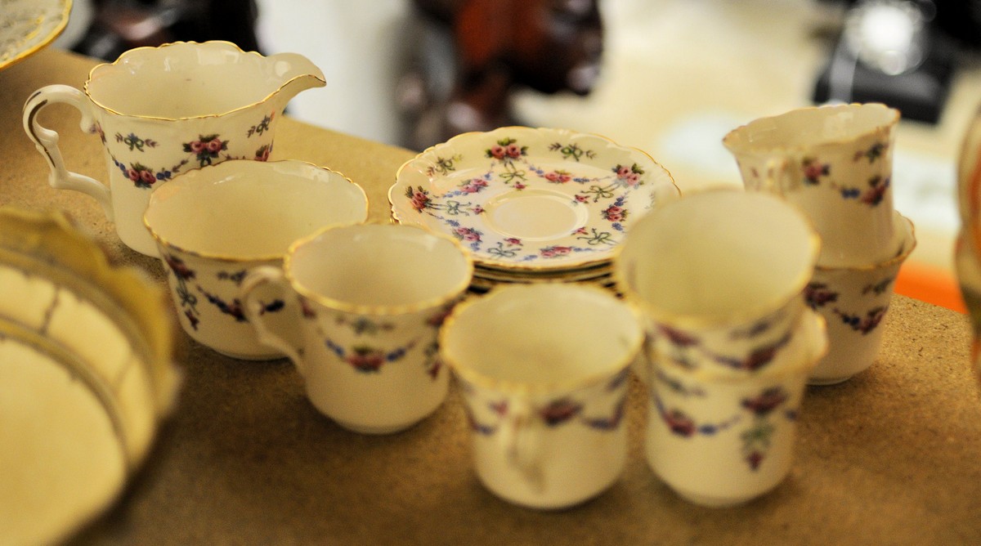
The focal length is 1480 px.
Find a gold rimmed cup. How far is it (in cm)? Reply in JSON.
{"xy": [364, 319], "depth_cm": 52.2}
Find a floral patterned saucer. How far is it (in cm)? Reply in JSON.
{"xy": [530, 195], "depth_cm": 65.5}
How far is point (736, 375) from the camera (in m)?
0.493
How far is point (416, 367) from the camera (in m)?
0.542
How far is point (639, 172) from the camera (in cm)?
65.8
